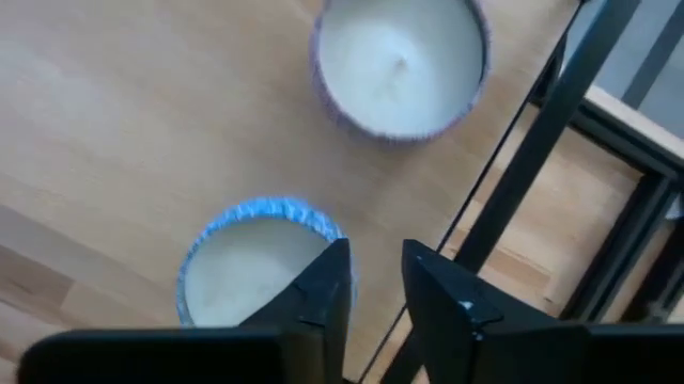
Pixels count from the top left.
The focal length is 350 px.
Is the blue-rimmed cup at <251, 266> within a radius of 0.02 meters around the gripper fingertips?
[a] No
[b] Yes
a
